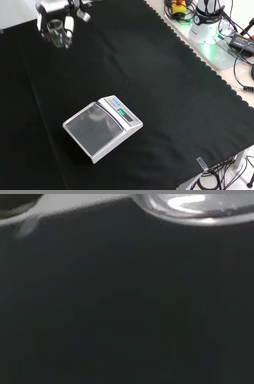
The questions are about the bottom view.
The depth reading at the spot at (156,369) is 455mm.
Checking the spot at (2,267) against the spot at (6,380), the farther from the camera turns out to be the spot at (2,267).
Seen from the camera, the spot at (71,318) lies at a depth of 546mm.
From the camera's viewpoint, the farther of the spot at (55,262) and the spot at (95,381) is the spot at (55,262).
